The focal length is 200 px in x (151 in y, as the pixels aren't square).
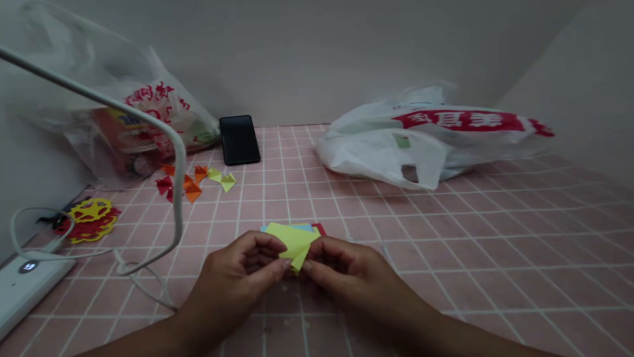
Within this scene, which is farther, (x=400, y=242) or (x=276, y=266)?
(x=400, y=242)

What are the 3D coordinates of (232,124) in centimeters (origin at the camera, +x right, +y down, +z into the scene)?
(-19.5, -16.6, 43.9)

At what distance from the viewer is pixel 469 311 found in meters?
0.258

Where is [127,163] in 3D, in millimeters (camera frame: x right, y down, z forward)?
(-343, -36, 302)

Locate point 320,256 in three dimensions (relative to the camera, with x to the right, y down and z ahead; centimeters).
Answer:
(0.2, 11.4, 23.5)

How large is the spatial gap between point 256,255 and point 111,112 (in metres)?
0.353

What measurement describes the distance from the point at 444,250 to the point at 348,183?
0.569 feet

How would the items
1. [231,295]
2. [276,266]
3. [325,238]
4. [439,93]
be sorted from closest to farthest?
[231,295] → [276,266] → [325,238] → [439,93]

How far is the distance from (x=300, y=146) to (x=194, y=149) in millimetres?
245

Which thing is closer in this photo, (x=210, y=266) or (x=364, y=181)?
(x=210, y=266)

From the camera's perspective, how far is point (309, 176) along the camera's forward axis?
399 millimetres

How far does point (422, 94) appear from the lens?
1.708 ft

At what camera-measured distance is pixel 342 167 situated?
307 mm

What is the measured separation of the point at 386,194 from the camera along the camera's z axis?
1.266 ft

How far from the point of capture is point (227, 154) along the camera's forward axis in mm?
405

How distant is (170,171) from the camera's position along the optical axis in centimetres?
35.8

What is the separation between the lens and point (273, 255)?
0.225 meters

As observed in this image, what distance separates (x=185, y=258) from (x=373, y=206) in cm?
29.6

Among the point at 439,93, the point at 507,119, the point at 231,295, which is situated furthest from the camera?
the point at 439,93

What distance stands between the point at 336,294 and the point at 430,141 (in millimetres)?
291

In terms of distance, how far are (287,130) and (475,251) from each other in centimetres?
45.6

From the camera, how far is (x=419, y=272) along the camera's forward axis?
28.4 centimetres
